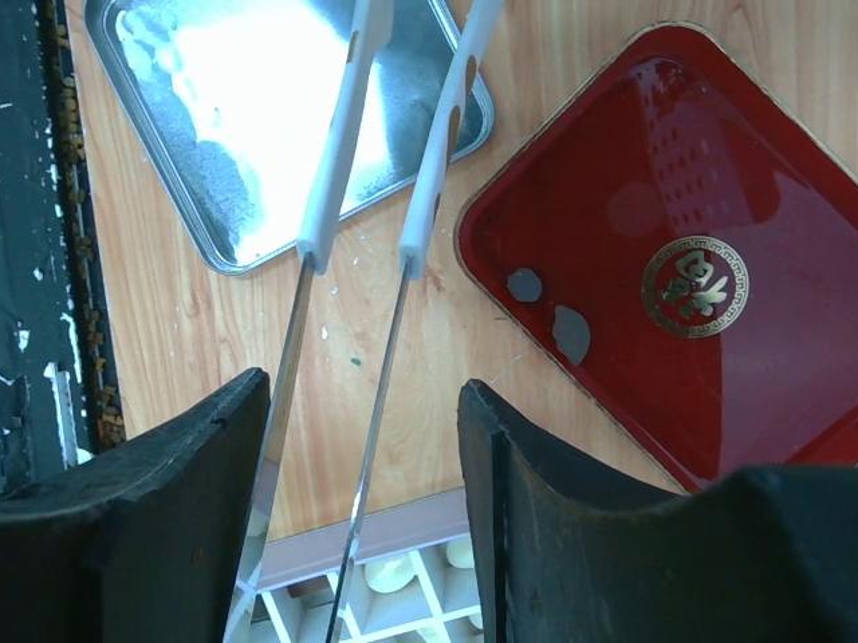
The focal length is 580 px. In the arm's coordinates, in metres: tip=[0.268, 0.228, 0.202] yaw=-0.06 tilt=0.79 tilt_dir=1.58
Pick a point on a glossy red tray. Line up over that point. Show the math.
Glossy red tray: at (766, 302)
Going straight down, the gripper lands at: (405, 319)
Error right in the picture ≈ 0.195 m
Error up in the picture ≈ 0.010 m
Picture right, in the arm's axes = (cos(yaw), sin(yaw)) = (cos(-0.06), sin(-0.06)) = (0.998, -0.060)
Picture up, in the arm's axes = (-sin(yaw), cos(yaw)) = (0.060, 0.998)
Move = error right × picture right + error up × picture up = 0.195 × (0.998, -0.060) + 0.010 × (0.060, 0.998) = (0.195, -0.002) m
Target = tip + move = (0.268, 0.228) + (0.195, -0.002) = (0.463, 0.226) m
Distance to move = √(0.195² + (-0.002)²) = 0.195 m
Already lined up (within 0.02 m)? 0.195 ≥ 0.02, so no
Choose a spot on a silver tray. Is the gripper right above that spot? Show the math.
Silver tray: at (220, 66)
Going straight down, the gripper lands at: (405, 319)
Error right in the picture ≈ -0.106 m
Error up in the picture ≈ 0.147 m
Picture right, in the arm's axes = (cos(yaw), sin(yaw)) = (cos(-0.06), sin(-0.06)) = (0.998, -0.060)
Picture up, in the arm's axes = (-sin(yaw), cos(yaw)) = (0.060, 0.998)
Move = error right × picture right + error up × picture up = -0.106 × (0.998, -0.060) + 0.147 × (0.060, 0.998) = (-0.097, 0.153) m
Target = tip + move = (0.268, 0.228) + (-0.097, 0.153) = (0.171, 0.381) m
Distance to move = √((-0.097)² + 0.153²) = 0.181 m
Lined up (within 0.02 m)? 0.181 ≥ 0.02, so no
